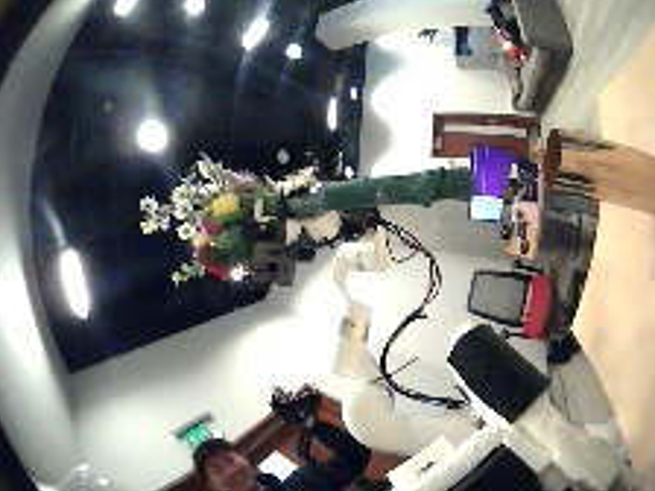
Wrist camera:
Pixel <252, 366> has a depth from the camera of one hundred ninety-four centimetres.
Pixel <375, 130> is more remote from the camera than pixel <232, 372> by two hundred fifty-two centimetres.
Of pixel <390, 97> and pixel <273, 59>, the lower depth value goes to pixel <273, 59>.
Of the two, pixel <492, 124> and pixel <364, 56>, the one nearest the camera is pixel <492, 124>.
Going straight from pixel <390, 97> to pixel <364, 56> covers one hundred twenty-nine centimetres.
